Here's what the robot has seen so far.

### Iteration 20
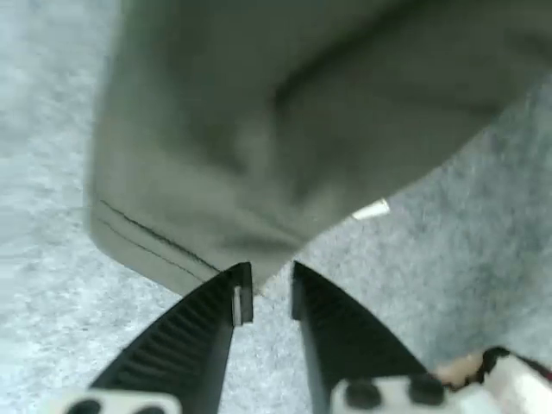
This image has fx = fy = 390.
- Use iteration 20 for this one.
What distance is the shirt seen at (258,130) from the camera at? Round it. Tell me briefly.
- 0.15 m from the camera.

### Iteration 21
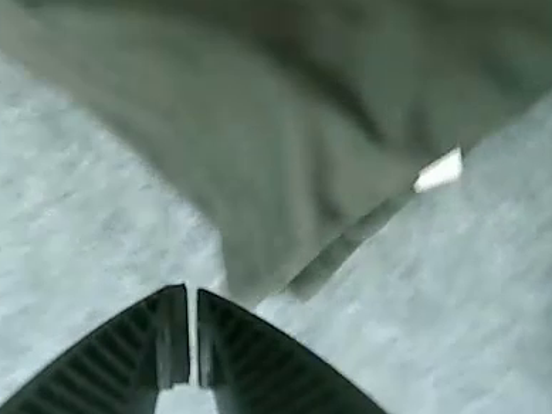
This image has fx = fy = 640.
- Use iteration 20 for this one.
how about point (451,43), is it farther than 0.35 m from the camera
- no
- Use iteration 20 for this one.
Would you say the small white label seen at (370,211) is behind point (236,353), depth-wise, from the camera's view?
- no
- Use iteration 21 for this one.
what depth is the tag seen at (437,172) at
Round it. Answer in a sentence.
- The camera is 0.22 m from the tag seen at (437,172).
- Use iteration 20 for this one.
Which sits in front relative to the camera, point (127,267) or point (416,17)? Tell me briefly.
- Point (416,17), by the look of it.
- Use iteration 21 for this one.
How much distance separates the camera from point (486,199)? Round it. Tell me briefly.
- 0.22 m, roughly.
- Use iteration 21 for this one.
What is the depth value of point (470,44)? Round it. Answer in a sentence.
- Point (470,44) sits about 0.20 m away.
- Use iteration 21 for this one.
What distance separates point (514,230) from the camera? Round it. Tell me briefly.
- Somewhere near 0.22 m.
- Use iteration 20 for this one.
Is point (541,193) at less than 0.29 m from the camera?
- yes
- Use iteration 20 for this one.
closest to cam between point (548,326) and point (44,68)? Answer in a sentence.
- That would be point (44,68).
